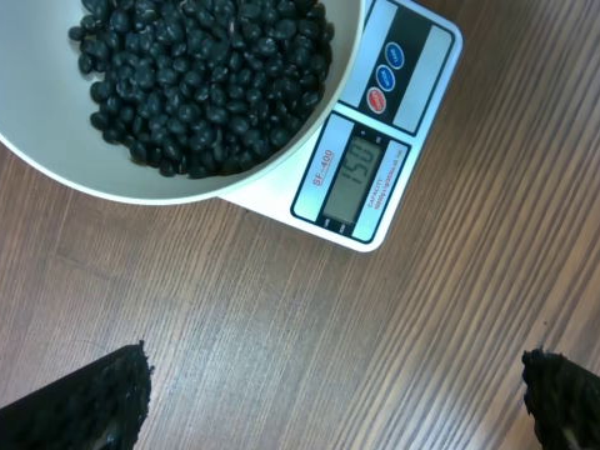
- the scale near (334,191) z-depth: 25.2 cm
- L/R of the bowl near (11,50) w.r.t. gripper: left
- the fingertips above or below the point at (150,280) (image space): below
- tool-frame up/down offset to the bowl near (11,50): 6.4 cm up
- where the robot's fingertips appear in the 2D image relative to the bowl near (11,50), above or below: below
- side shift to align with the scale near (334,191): 0.7 cm to the left
